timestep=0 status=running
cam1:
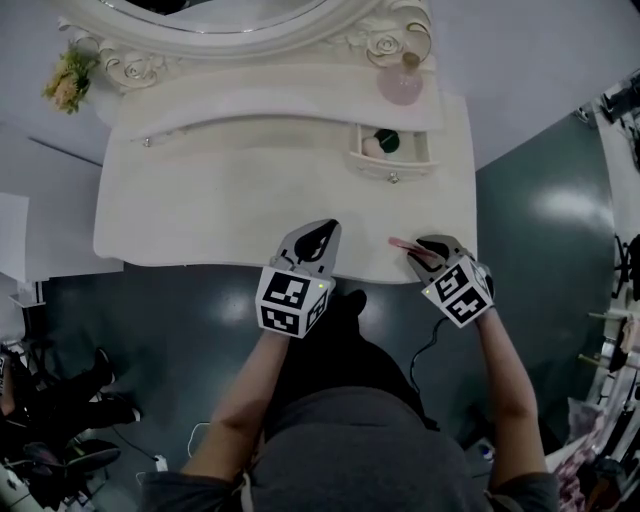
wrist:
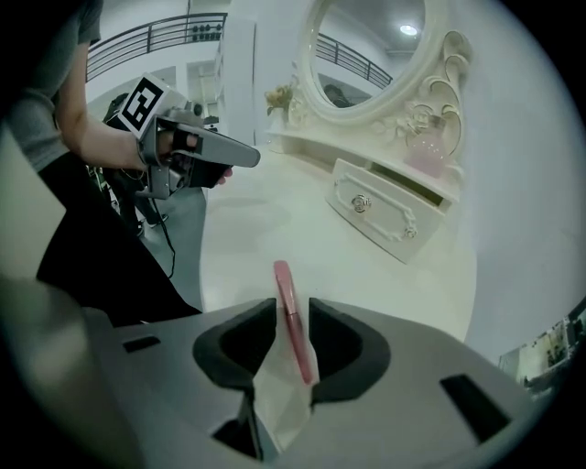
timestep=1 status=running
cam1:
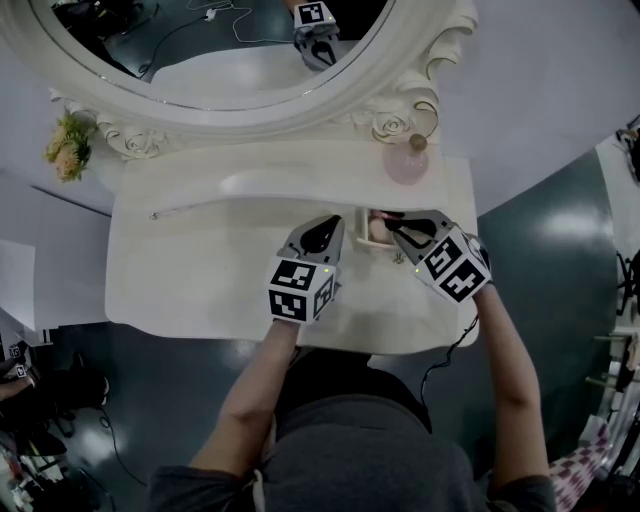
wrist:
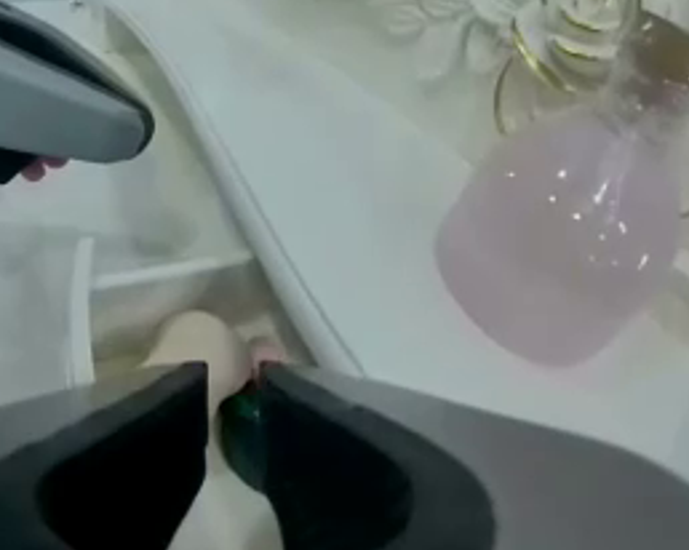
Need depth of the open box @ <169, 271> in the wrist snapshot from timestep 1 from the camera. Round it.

Depth: 15 centimeters.

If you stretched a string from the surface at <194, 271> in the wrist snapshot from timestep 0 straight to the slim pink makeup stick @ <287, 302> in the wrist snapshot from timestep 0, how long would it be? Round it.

About 129 centimeters.

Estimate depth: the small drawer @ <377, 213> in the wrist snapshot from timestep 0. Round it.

16 centimeters from the camera.

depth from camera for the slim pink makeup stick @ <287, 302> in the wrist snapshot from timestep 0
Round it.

I'd estimate 12 centimeters.

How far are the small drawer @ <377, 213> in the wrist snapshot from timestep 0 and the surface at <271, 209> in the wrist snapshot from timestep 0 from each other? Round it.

Somewhere around 16 centimeters.

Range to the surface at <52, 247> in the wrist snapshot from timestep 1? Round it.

Roughly 20 centimeters.

